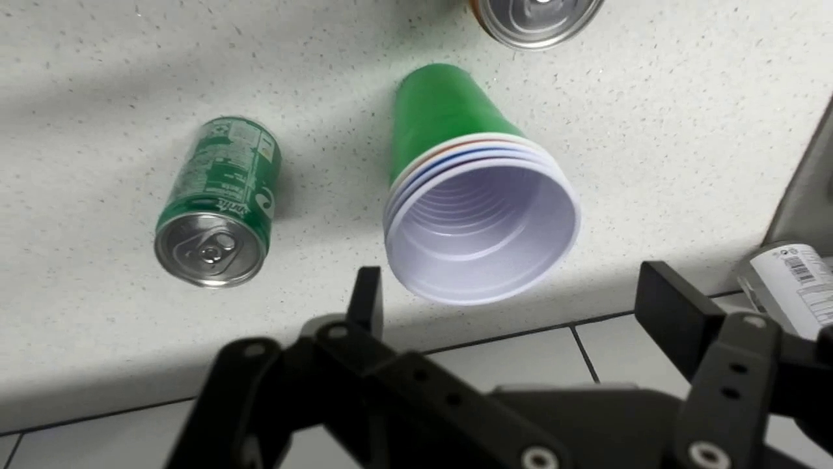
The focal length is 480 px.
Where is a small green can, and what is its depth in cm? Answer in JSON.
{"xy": [215, 219], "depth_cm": 24.4}
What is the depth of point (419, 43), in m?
0.296
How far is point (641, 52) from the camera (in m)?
0.316
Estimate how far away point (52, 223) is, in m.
0.357
